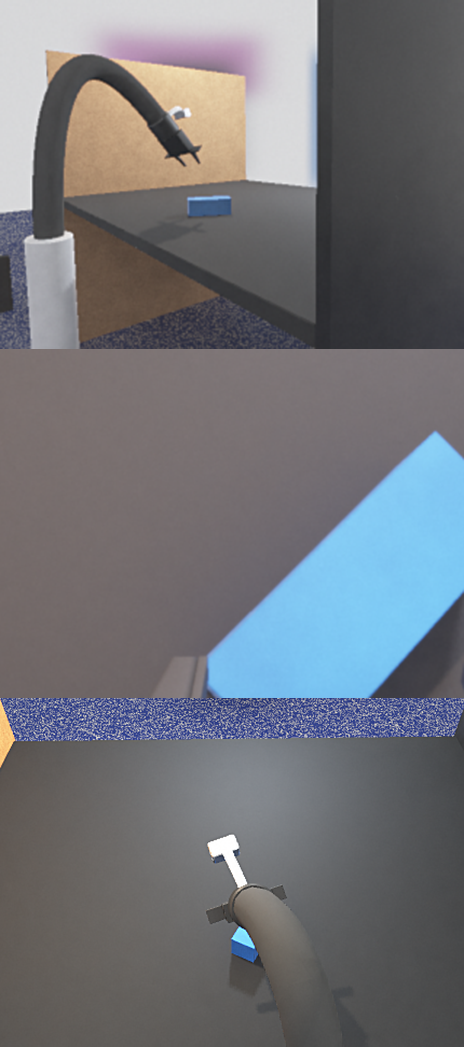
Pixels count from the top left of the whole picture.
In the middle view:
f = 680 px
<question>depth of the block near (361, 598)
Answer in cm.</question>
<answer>23.5 centimetres</answer>
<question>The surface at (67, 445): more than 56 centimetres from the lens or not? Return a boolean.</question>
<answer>False</answer>
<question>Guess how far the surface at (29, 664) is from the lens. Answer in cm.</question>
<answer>26.7 centimetres</answer>
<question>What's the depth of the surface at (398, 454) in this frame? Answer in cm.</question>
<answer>29.8 centimetres</answer>
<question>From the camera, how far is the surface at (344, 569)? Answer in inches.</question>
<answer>9.3 inches</answer>
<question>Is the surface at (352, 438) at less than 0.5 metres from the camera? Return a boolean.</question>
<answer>True</answer>
